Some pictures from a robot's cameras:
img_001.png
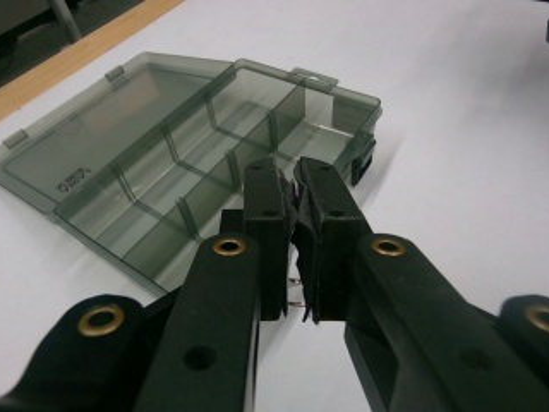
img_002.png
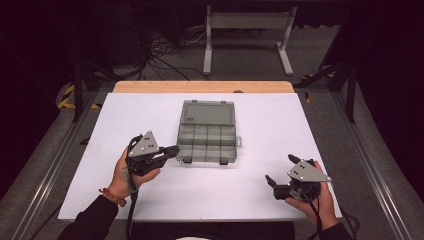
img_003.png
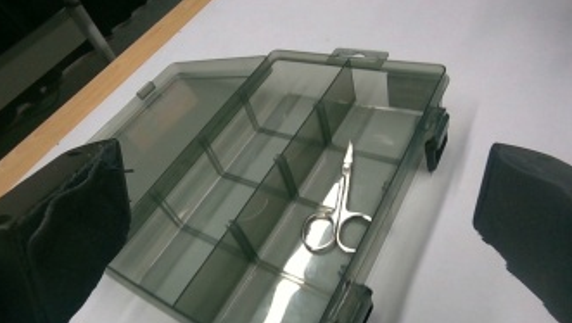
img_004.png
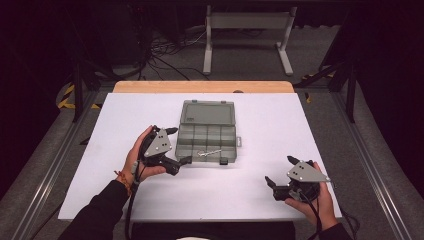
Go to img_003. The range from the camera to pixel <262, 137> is 291 mm.
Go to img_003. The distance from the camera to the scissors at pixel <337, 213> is 225 mm.
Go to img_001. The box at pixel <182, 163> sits 300 mm from the camera.
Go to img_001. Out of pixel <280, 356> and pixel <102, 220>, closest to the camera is pixel <280, 356>.
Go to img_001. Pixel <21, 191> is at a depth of 271 mm.
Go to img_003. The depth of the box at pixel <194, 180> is 256 mm.
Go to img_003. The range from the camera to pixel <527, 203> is 76 mm.
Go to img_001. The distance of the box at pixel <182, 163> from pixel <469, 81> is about 270 mm.
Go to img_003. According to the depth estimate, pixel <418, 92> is 252 mm from the camera.
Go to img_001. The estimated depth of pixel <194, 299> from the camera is 64 mm.
